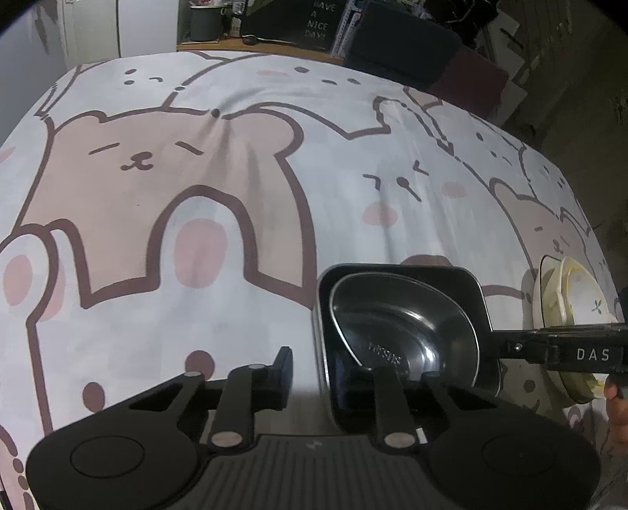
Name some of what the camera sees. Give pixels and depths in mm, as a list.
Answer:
- black square dish (397, 271): 204 mm
- soft bear cloth (157, 196): 221 mm
- shiny steel bowl (397, 326): 203 mm

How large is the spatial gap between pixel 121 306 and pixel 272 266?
11.9cm

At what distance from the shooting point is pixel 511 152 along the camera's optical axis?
46.8 centimetres

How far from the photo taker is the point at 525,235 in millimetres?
345

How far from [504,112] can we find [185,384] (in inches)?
108.49

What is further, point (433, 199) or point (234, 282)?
point (433, 199)

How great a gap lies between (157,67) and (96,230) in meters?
0.320

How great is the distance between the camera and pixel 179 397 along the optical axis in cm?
7.9

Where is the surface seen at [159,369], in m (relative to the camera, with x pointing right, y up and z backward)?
(-0.101, -0.054, -0.171)

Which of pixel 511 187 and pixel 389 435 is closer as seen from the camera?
pixel 389 435

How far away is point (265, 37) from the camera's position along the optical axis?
1.374 metres

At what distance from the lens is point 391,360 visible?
194 millimetres

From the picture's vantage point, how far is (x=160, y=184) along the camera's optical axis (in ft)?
0.743

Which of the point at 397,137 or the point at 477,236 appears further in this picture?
the point at 397,137

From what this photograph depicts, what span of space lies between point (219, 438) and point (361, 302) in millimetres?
153

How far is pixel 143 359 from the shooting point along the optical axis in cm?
17.0

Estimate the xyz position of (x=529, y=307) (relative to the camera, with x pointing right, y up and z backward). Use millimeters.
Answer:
(260, -24, -285)

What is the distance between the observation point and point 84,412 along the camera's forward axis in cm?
14.2
